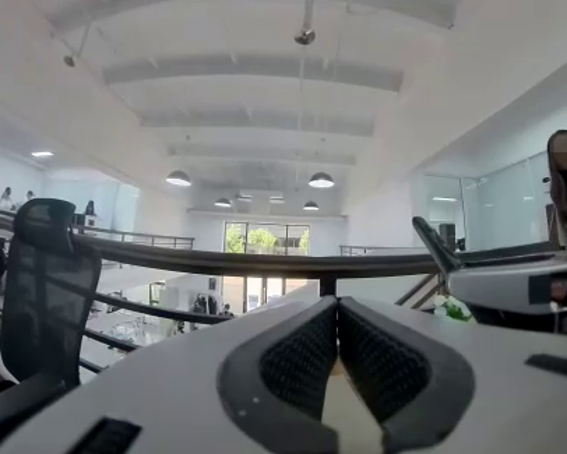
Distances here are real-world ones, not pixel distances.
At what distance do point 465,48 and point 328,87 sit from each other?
225.8cm

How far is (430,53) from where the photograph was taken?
1837 millimetres

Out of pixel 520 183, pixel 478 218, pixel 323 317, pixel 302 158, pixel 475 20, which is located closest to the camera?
pixel 323 317

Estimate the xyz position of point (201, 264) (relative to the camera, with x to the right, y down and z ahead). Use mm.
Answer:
(-281, 132, 734)

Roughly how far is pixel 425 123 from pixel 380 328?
3.28 meters

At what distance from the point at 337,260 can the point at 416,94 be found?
3.22m

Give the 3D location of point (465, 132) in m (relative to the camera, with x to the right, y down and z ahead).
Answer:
(1.892, -0.969, 1.550)

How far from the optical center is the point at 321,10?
1687 mm

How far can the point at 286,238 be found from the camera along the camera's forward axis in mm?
6213

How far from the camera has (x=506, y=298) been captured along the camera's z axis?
89 mm

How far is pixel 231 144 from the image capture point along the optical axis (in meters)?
5.13

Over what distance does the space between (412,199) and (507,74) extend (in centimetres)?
256.7

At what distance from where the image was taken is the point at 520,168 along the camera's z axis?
2.05 meters

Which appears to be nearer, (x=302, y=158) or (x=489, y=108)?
(x=489, y=108)

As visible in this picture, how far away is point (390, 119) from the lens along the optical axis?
131.71 inches

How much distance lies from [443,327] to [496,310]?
0.11 meters

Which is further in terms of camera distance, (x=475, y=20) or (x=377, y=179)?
(x=377, y=179)

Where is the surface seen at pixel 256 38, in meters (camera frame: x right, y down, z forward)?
(-0.522, -2.617, 2.334)

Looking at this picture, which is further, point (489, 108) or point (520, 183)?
point (520, 183)

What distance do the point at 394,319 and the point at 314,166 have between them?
5.89 meters

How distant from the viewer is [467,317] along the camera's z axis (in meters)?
0.46

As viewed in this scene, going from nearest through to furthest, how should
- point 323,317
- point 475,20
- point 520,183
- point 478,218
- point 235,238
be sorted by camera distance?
1. point 323,317
2. point 475,20
3. point 520,183
4. point 478,218
5. point 235,238

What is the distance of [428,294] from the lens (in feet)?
7.28
